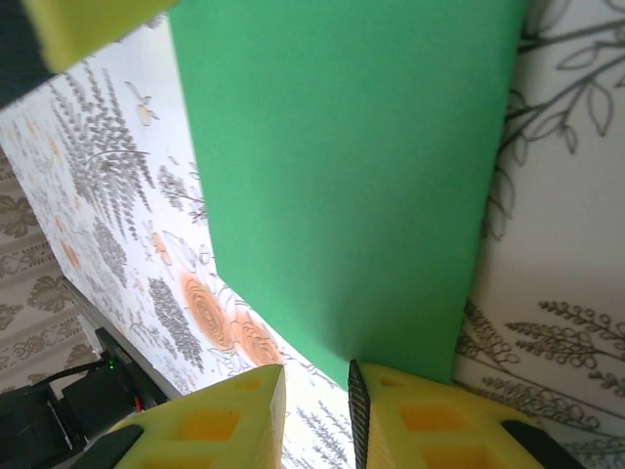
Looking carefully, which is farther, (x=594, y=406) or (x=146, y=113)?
(x=146, y=113)

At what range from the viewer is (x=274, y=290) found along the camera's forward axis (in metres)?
0.118

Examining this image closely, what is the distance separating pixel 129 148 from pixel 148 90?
0.143ft

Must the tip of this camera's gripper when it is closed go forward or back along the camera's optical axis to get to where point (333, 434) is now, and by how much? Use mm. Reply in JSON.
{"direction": "forward", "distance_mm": 40}

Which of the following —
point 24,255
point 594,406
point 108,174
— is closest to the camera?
point 594,406

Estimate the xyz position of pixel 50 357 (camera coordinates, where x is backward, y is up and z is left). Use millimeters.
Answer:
(-658, -214, 463)

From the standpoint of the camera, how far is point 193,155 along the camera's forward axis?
12.4cm

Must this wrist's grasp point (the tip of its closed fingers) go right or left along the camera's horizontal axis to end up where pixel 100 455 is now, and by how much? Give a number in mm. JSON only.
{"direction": "left", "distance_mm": 33}

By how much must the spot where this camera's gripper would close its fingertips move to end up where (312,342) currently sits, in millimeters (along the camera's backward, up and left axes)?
(-20, 3, 2)

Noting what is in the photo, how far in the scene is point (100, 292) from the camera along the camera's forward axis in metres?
0.387

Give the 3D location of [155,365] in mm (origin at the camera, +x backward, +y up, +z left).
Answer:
(-328, -114, 138)

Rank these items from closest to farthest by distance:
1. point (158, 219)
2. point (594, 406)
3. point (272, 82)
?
1. point (594, 406)
2. point (272, 82)
3. point (158, 219)

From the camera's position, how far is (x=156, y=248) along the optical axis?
0.629 ft

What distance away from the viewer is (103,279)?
0.343 m

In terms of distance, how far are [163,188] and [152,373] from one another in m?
0.261

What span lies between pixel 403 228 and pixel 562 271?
2.6 centimetres

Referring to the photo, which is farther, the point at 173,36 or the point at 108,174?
the point at 108,174

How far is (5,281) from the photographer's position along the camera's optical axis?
599mm

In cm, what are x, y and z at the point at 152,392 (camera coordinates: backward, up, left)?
(-36.4, -15.2, 15.6)

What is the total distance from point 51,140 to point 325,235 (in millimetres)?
271

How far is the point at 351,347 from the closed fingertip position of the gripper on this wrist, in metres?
0.012

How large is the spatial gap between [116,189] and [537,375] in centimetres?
20.4

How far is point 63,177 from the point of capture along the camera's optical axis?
0.290 meters

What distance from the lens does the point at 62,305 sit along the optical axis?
660mm

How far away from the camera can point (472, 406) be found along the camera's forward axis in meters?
0.067

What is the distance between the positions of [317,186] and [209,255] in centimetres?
7.8

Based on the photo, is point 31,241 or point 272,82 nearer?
point 272,82
